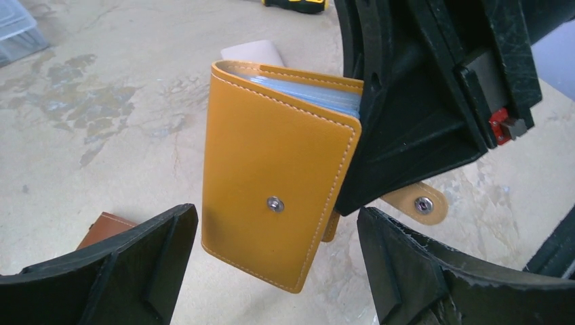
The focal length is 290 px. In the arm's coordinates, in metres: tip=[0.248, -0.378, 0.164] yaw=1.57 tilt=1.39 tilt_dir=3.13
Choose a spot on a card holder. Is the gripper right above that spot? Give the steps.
Card holder: pixel (284, 126)
Where the gripper would land: (276, 212)
Offset right in the image ~ 0.002 m
Offset up in the image ~ 0.017 m
Image right, in the arm's axes = (cos(yaw), sin(yaw)) = (cos(1.57), sin(1.57)) = (0.001, 1.000)
Image up, in the arm's axes = (-sin(yaw), cos(yaw)) = (-1.000, 0.001)
Move = offset right * image right + offset up * image up = 0.002 * (0.001, 1.000) + 0.017 * (-1.000, 0.001) = (-0.017, 0.002) m
Goal = tip + move = (0.248, -0.378) + (-0.017, 0.002) = (0.231, -0.376) m
Length of the move = sqrt((-0.017)**2 + 0.002**2) = 0.017 m
Lined up (within 0.02 m)? 0.017 < 0.02, so yes
